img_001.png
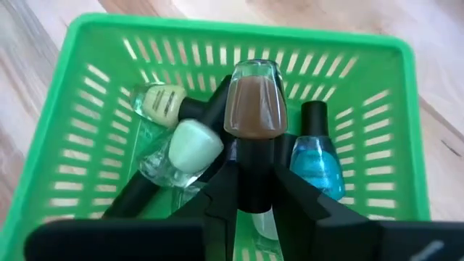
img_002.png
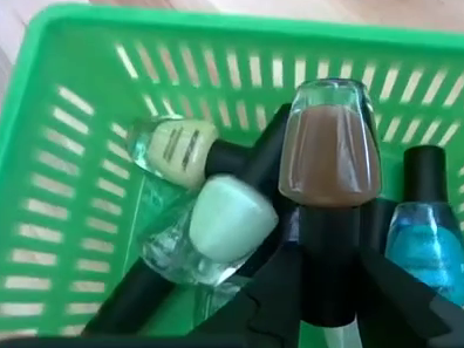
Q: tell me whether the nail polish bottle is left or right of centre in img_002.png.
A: right
